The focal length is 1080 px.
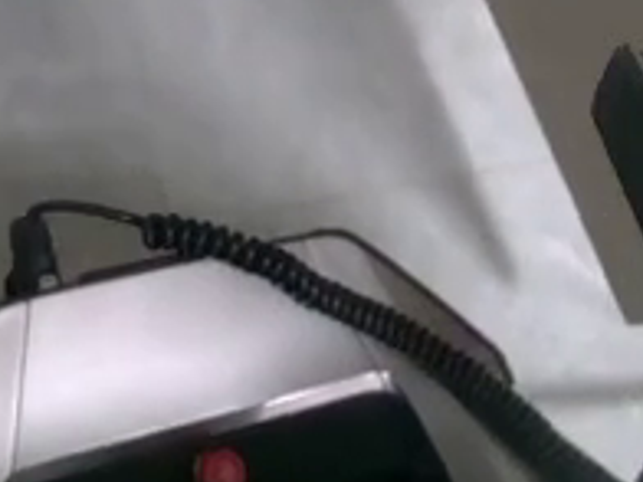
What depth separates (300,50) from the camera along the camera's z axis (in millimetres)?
941

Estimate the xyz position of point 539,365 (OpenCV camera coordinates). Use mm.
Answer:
(185, 107, 1008)

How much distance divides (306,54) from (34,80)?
0.248 meters

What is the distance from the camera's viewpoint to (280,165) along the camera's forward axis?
917mm

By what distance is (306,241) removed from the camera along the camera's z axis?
2.158ft

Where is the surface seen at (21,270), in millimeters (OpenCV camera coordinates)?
(-176, 17, 608)

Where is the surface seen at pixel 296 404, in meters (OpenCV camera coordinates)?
(-0.018, 0.093, 0.636)

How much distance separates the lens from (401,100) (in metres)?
0.982

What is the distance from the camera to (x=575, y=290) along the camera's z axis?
1039 mm

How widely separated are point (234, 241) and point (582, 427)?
50.5 centimetres

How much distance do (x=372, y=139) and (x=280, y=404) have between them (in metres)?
0.386

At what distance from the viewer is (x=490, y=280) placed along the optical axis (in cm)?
99.7

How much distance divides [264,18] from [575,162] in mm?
283

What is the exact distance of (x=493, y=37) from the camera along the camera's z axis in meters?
1.038

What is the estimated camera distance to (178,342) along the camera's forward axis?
0.611 m

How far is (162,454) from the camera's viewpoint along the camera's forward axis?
1.959 ft
